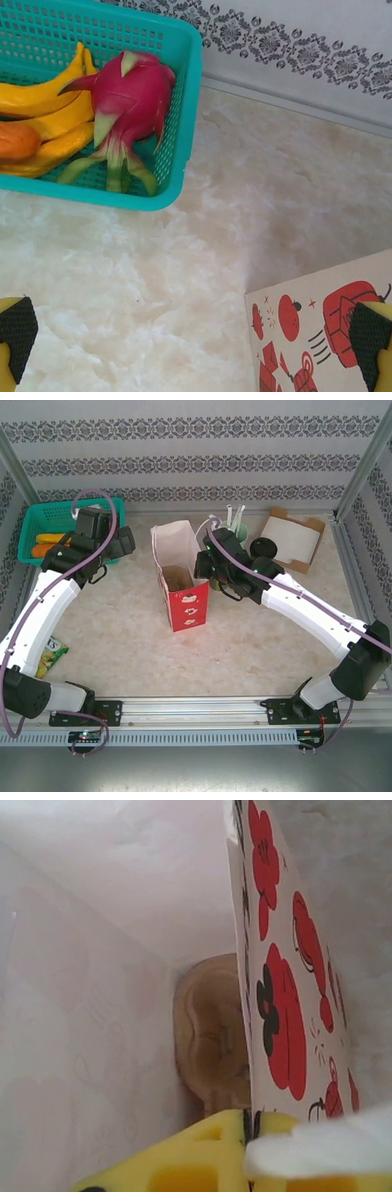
Query: Tell me the gap between the fingertips and the paper bag at (99, 902). (Unit: mm)
Result: ~179 millimeters.
